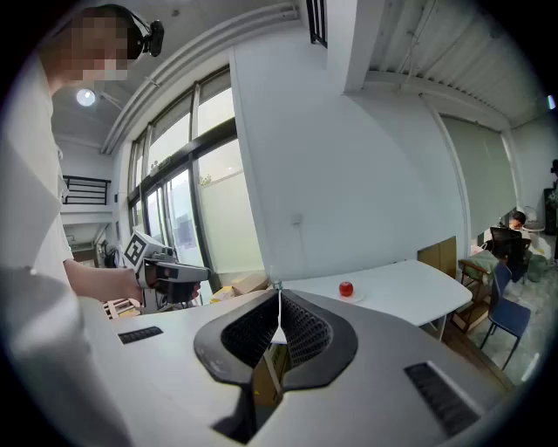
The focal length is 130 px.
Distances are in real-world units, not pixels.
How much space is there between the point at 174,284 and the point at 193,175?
181.6 centimetres

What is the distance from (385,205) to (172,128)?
3313 millimetres

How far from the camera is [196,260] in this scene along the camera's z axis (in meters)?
1.64

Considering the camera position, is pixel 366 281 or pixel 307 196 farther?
pixel 307 196

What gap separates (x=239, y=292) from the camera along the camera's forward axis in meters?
0.89

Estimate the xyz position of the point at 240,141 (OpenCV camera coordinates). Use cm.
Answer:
(-38.7, -78.7, 111.9)

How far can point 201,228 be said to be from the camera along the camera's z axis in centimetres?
156.8

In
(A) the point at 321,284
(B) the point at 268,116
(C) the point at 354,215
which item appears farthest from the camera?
(B) the point at 268,116

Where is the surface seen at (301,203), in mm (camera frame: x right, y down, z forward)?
(166, -163, 1054)

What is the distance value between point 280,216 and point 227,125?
4.554ft

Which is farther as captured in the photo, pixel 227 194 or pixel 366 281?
pixel 227 194

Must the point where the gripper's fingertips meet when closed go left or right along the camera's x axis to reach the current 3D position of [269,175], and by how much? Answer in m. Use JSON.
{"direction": "left", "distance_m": 0.086}

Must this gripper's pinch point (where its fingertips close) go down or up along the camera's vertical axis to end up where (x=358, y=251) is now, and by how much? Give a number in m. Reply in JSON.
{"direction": "down", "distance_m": 0.166}

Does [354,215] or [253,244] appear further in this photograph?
[253,244]

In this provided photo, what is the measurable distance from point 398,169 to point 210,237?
7.067 feet

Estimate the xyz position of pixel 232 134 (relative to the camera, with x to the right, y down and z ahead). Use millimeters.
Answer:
(-603, -1114, 1416)

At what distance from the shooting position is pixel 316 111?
3.213 ft

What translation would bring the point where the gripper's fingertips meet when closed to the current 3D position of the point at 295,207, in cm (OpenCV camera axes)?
(12.5, -18.9, 95.8)

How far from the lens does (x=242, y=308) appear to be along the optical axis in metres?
0.08

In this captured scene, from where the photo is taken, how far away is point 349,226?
0.99m

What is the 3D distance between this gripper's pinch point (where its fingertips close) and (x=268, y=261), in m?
1.05

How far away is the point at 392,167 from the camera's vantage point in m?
0.89

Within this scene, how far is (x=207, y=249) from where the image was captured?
5.195ft

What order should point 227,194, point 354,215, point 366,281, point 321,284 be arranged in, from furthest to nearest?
point 227,194 → point 354,215 → point 321,284 → point 366,281

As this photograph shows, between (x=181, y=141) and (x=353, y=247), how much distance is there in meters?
2.69

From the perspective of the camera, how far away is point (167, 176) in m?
1.71

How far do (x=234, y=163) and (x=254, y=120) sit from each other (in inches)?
22.00
